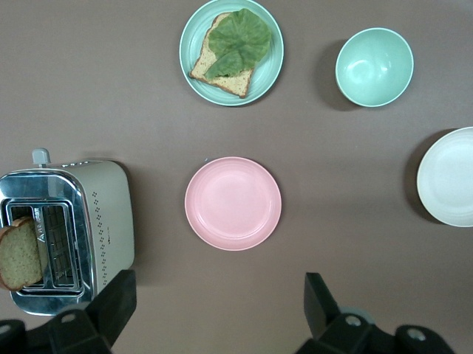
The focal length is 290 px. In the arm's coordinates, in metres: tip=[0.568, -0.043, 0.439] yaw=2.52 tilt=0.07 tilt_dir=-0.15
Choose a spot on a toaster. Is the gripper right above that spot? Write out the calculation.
Toaster: pixel (66, 228)
Spot straight below the gripper: (246, 184)
Offset right in the picture ≈ -0.285 m
Offset up in the picture ≈ -0.047 m
Picture right, in the arm's axes = (cos(yaw), sin(yaw)) = (cos(2.52), sin(2.52)) = (-0.813, 0.582)
Picture up, in the arm's axes = (-sin(yaw), cos(yaw)) = (-0.582, -0.813)
Move = offset right × picture right + offset up × picture up = -0.285 × (-0.813, 0.582) + (-0.047) × (-0.582, -0.813) = (0.259, -0.128) m
New position = tip + move = (0.568, -0.043) + (0.259, -0.128) = (0.827, -0.171) m
Length of the move = √(0.259² + (-0.128)²) = 0.289 m
Lined up (within 0.02 m)? 0.289 ≥ 0.02, so no
